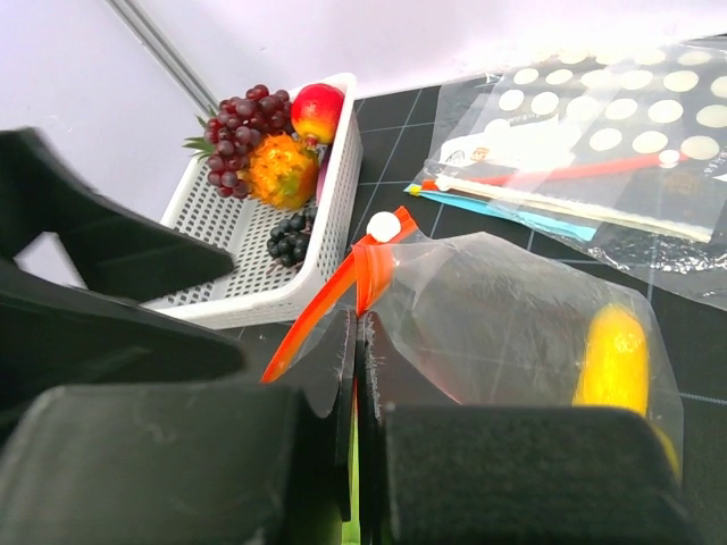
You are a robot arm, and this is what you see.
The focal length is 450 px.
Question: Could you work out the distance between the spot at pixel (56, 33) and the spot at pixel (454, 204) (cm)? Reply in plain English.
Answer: The distance of the spot at pixel (56, 33) from the spot at pixel (454, 204) is about 67.5 centimeters.

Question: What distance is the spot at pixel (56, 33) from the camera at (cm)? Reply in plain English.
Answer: Seen from the camera, the spot at pixel (56, 33) lies at a depth of 68.3 centimeters.

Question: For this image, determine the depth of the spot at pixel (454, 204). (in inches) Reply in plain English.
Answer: The distance from the camera to the spot at pixel (454, 204) is 19.7 inches.

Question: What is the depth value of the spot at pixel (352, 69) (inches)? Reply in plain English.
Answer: The camera is separated from the spot at pixel (352, 69) by 28.4 inches.

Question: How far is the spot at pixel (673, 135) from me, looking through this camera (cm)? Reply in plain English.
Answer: From where the picture was taken, the spot at pixel (673, 135) is about 41.9 centimeters away.

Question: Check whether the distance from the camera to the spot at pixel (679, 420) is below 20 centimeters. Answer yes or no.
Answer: No

